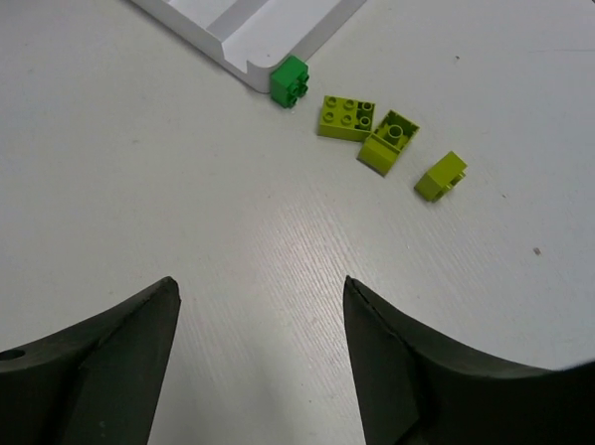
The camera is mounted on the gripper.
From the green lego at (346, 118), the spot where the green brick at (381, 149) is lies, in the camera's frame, 2.9 centimetres to the right, 3.0 centimetres down and 0.9 centimetres back.
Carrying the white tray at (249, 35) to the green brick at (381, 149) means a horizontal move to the right in the frame.
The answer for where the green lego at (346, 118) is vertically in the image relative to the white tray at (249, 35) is down.
